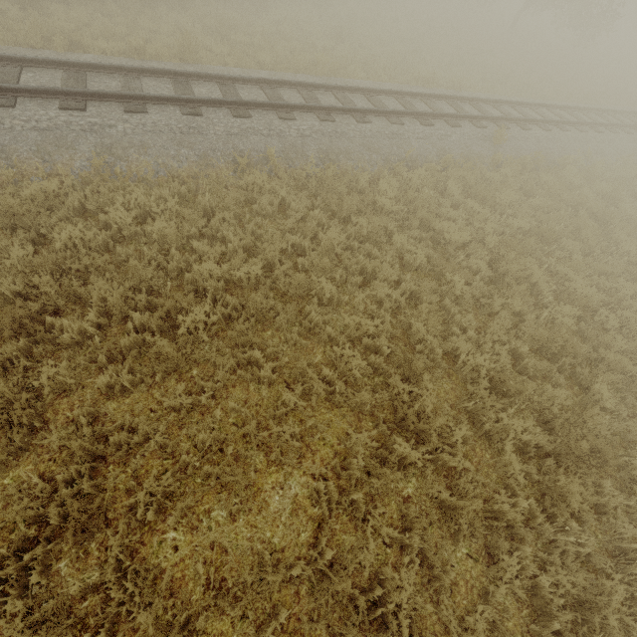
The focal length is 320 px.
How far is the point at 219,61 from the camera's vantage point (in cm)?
1111

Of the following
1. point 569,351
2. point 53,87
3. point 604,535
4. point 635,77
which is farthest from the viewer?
point 635,77

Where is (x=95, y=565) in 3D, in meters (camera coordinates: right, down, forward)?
(-2.36, 2.62, 3.37)

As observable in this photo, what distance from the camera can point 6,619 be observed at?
9.20 ft

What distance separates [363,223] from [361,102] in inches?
244

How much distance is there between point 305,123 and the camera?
8.77m

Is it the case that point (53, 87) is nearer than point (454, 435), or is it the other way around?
point (454, 435)

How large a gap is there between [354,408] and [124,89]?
9.19 meters

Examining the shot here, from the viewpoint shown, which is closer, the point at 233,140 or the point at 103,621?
the point at 103,621

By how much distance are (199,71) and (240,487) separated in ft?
37.2

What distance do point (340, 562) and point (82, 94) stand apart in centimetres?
1016

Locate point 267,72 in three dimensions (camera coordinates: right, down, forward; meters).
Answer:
(-1.74, -8.37, 10.83)

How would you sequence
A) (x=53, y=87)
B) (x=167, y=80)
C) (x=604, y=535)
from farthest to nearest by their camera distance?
(x=167, y=80)
(x=53, y=87)
(x=604, y=535)

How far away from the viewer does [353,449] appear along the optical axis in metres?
4.48

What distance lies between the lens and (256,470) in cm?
420

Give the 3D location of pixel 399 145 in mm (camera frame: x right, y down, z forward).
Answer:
(2431, -5176, 9547)

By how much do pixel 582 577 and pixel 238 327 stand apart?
213 inches

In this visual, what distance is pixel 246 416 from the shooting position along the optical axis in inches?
180

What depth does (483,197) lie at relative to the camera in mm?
9453

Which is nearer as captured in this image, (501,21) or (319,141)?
(319,141)

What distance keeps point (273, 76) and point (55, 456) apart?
12.1 metres

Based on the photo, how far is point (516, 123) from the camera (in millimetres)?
12438

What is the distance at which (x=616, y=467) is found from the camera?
17.5 ft
